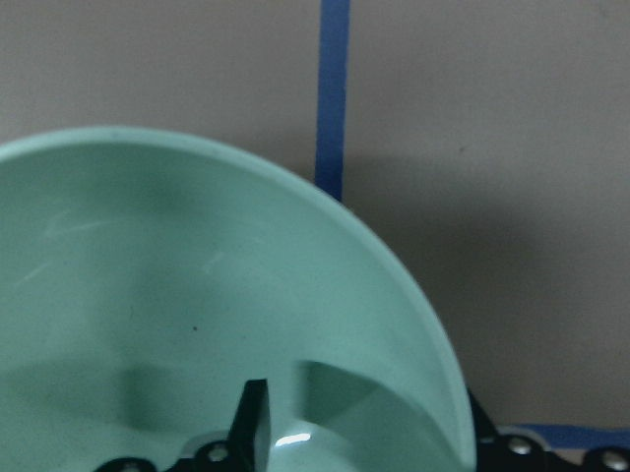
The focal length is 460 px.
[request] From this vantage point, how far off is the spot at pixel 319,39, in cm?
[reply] about 15.4 centimetres
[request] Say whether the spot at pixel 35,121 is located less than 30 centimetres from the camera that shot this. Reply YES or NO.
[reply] YES
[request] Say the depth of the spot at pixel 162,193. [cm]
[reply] about 13.9 centimetres
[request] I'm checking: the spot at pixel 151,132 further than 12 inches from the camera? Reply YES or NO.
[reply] NO
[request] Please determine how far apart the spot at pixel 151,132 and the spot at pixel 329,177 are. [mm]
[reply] about 65 millimetres
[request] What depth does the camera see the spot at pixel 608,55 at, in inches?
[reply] about 6.0 inches
